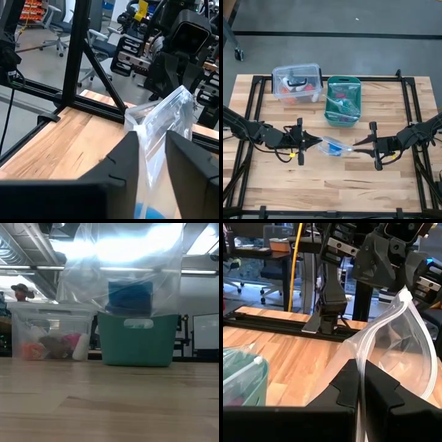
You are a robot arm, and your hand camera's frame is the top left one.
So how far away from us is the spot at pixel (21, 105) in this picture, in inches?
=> About 79.9 in from the camera.
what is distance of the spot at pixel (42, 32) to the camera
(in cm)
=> About 429.3 cm.
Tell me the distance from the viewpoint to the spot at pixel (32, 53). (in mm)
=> I'd estimate 3361 mm.
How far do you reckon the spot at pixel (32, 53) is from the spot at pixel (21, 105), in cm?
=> Roughly 163.4 cm.
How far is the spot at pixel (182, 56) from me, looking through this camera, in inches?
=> Roughly 10.6 in.
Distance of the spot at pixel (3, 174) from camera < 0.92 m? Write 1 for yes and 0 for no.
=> 1
